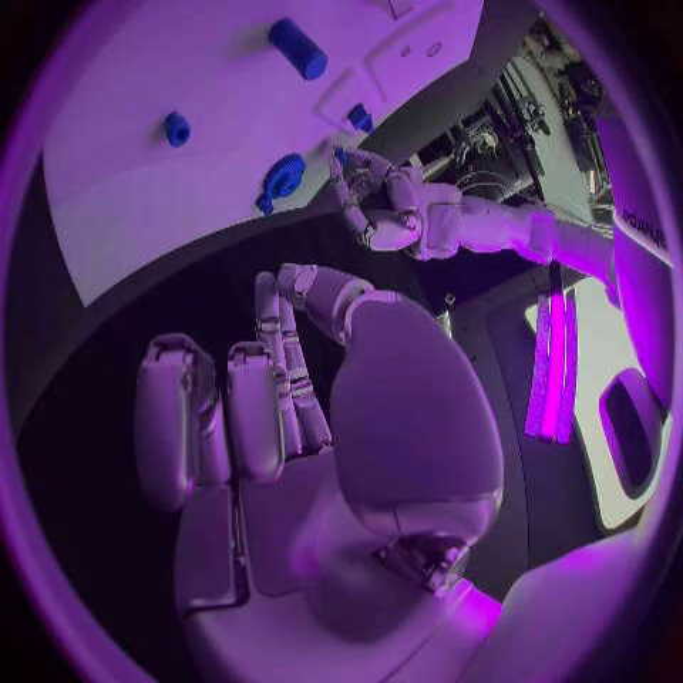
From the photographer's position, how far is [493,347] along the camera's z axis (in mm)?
1844

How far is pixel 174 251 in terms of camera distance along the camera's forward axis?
6.80 inches

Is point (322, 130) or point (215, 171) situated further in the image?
point (322, 130)

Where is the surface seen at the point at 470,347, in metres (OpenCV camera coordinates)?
(1.711, 0.065, 2.108)

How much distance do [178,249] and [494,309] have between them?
116.55 inches

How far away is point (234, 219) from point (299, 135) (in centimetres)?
12.1

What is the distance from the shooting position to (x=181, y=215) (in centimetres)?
13.3

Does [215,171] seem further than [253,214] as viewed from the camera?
No

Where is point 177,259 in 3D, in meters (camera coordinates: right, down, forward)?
(-0.202, -0.083, 0.186)

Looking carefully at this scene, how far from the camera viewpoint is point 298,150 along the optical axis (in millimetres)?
185

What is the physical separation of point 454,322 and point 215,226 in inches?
119.42

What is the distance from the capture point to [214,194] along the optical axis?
0.488ft

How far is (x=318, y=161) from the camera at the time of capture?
236 mm

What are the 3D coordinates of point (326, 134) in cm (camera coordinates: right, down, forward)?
(-1.2, -20.7, 18.7)

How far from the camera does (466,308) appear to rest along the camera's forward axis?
2.48 metres

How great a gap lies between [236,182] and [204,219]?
0.05 meters

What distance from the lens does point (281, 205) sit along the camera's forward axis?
0.929 ft

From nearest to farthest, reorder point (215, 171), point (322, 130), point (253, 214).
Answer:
1. point (215, 171)
2. point (322, 130)
3. point (253, 214)

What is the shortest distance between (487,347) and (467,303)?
2.607ft

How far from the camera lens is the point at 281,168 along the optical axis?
0.606ft

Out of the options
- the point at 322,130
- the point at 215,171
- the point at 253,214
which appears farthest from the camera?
the point at 253,214

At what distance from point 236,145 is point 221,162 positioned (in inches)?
0.72

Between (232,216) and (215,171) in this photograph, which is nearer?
(215,171)
